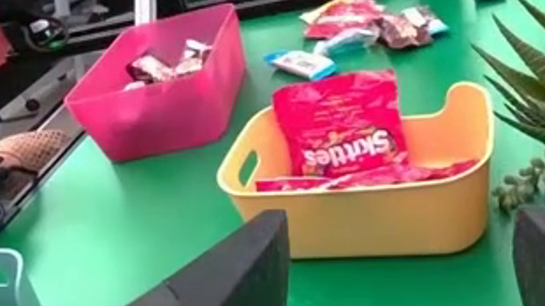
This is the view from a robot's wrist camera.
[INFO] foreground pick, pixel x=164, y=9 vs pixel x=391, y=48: Pixel x=391, y=48
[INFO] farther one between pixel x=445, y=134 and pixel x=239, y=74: Pixel x=239, y=74
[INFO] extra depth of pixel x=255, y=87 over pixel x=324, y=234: 27.2 cm
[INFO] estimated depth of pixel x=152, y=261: 39.1 cm
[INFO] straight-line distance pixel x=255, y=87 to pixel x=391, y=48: 14.2 cm
